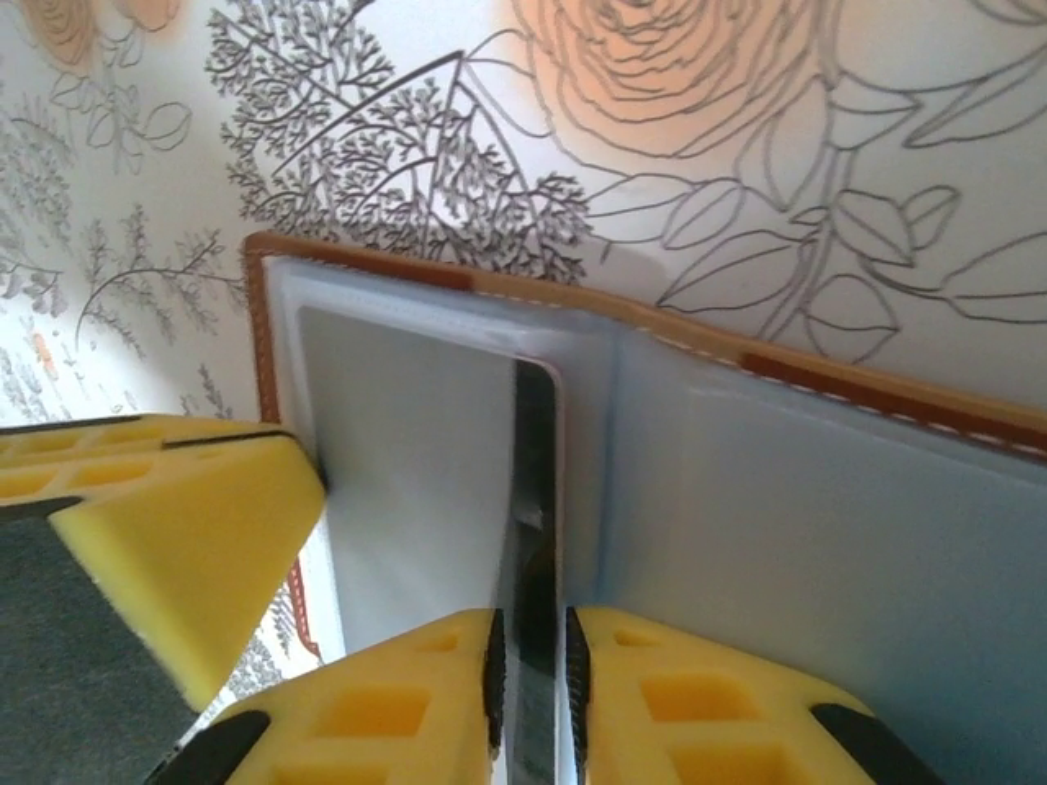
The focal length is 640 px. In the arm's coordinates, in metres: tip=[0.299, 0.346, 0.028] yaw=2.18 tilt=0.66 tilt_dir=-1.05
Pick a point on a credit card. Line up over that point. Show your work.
Credit card: at (535, 475)
Where the gripper would land: (540, 631)
Gap right in the picture ≈ -0.001 m
Gap up in the picture ≈ 0.024 m
Picture right, in the arm's axes = (cos(yaw), sin(yaw)) = (cos(2.18), sin(2.18)) = (-0.572, 0.820)
Picture up, in the arm's axes = (-sin(yaw), cos(yaw)) = (-0.820, -0.572)
Move = gap right × picture right + gap up × picture up = -0.001 × (-0.572, 0.820) + 0.024 × (-0.820, -0.572) = (-0.019, -0.015) m
Goal = tip + move = (0.299, 0.346) + (-0.019, -0.015) = (0.280, 0.331) m
Length of the move = √((-0.019)² + (-0.015)²) = 0.024 m
Lined up to begin with (within 0.02 m)? 0.024 ≥ 0.02, so no
